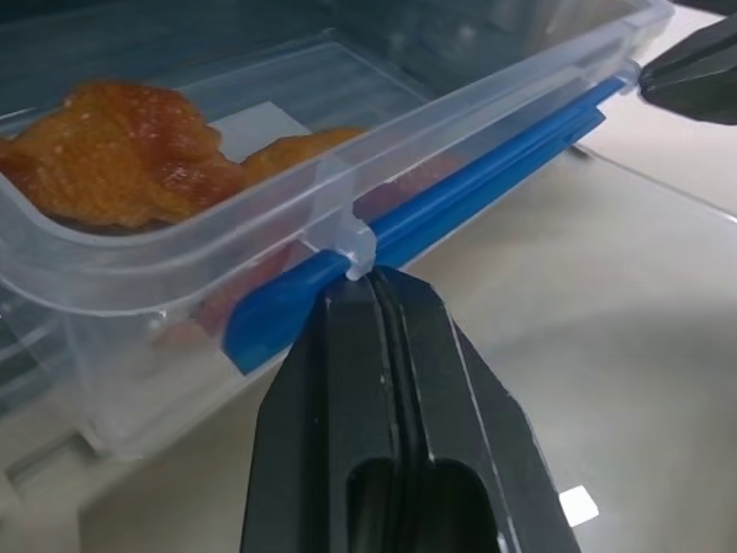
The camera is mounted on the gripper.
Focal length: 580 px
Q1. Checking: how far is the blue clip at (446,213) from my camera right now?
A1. Roughly 13.1 centimetres.

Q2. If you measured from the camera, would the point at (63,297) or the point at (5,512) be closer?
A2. The closer one is the point at (63,297).

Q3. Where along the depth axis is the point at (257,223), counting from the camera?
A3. 8.9 centimetres or so.

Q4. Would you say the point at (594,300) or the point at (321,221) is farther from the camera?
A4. The point at (594,300) sits farther back.

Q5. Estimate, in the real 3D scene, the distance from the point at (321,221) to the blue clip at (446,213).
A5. 4.2 centimetres

